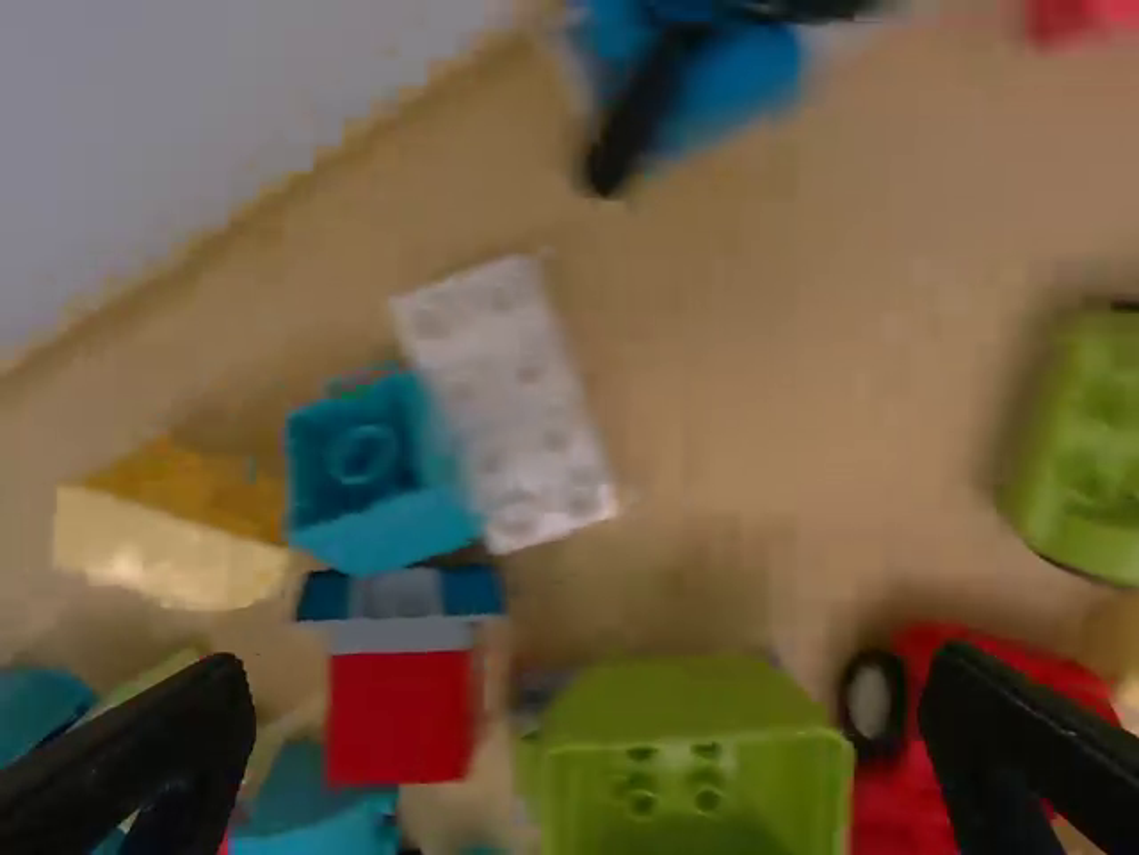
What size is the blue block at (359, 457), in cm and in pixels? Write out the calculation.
Actual span ≈ 3.9 cm
Edge pixels: (338, 398), (398, 566)
Apparent span = √((398 - 338)² + (566 - 398)²) = 178 px
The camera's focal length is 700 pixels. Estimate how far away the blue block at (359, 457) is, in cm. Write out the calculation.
Distance = focal length × actual span / apparent span = 700 × 3.9 / 178 = 15.3 cm
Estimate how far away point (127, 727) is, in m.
0.070
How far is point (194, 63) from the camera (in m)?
0.152
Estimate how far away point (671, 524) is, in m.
0.178
